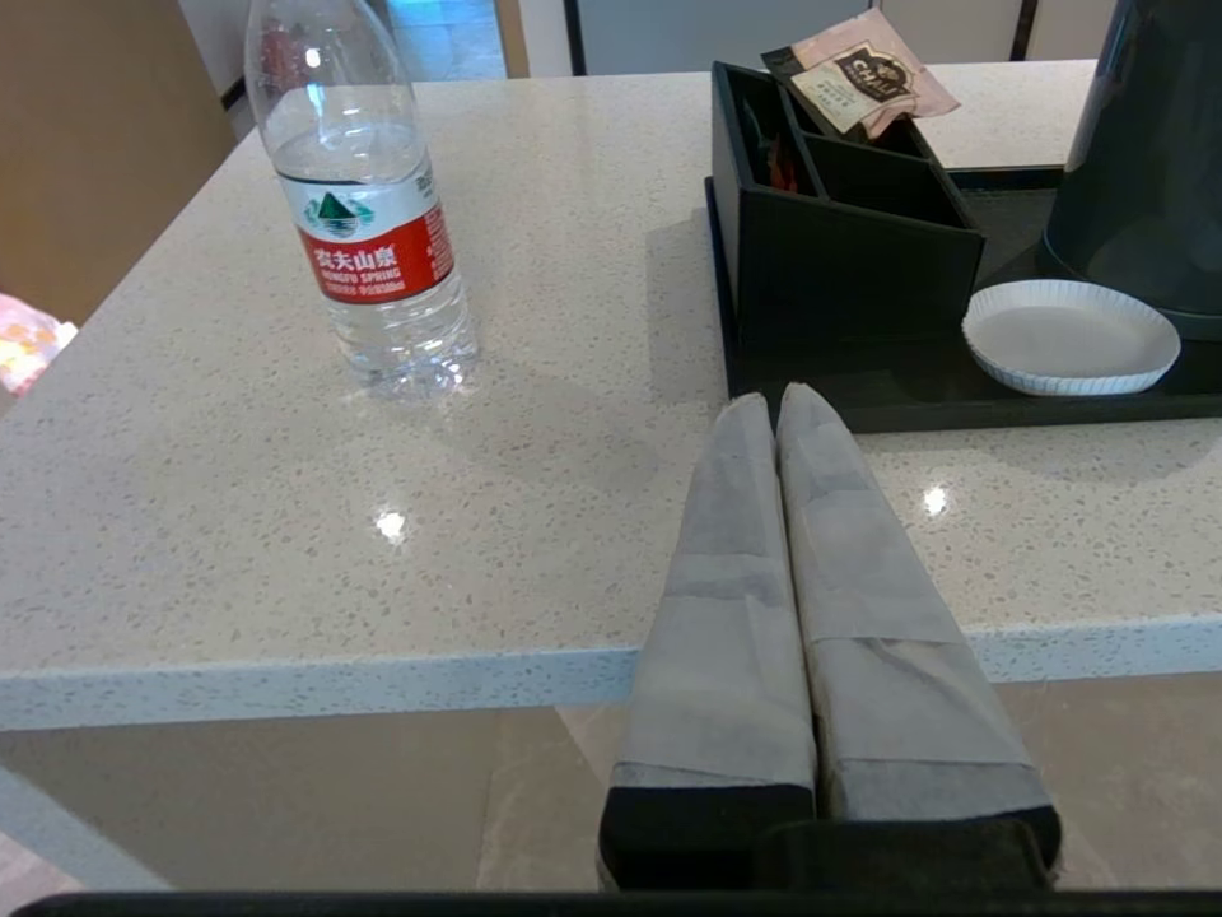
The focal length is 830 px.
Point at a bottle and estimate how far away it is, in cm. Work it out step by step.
Location: (371, 231)
Edge pixels: (289, 212), (431, 172)
Apparent size = sqrt((431 - 289)^2 + (212 - 172)^2) = 148 px
Actual size ≈ 5.4 cm
Distance = focal length * actual size / apparent size = 830 * 5.4 / 148 = 30.3 cm
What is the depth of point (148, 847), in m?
0.436
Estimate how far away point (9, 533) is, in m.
0.355
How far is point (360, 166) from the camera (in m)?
0.294
